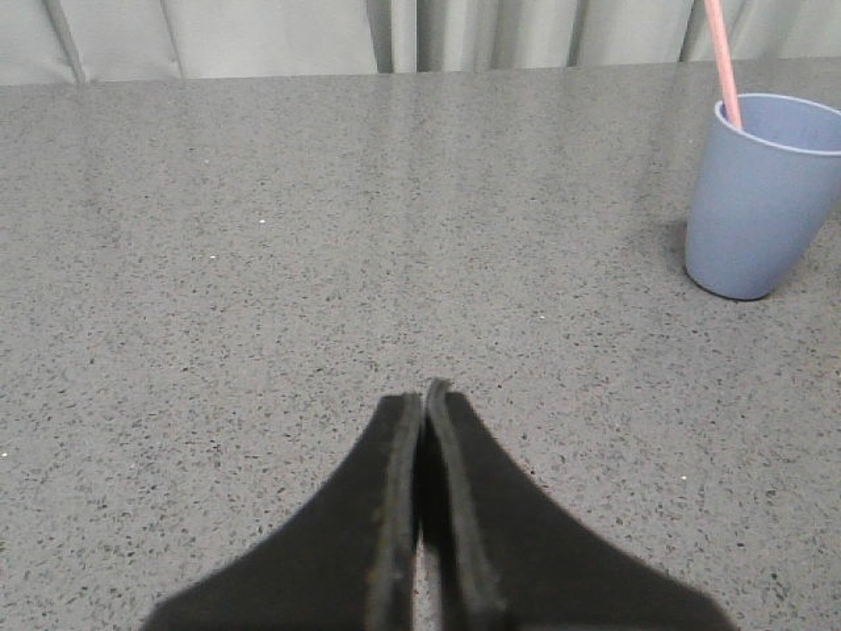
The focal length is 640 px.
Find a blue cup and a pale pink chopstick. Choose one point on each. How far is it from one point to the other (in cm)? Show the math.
Blue cup: at (769, 180), depth ≈ 33.7 cm
Pale pink chopstick: at (723, 75), depth ≈ 36.0 cm
Gap in the image plane ≈ 6.3 cm
Depth gap = 36.0 - 33.7 = 2.3 cm
Straight-line distance = √(gap in the image plane² + depth gap²) = √(6.3² + 2.3²) = 6.7 cm
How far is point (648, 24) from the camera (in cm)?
71.9
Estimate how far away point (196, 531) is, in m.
0.26
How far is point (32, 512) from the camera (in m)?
0.27
